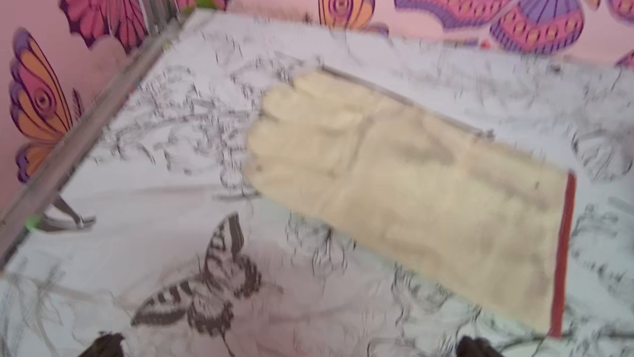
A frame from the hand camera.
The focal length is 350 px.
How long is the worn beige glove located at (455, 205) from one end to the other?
About 9.3 inches.

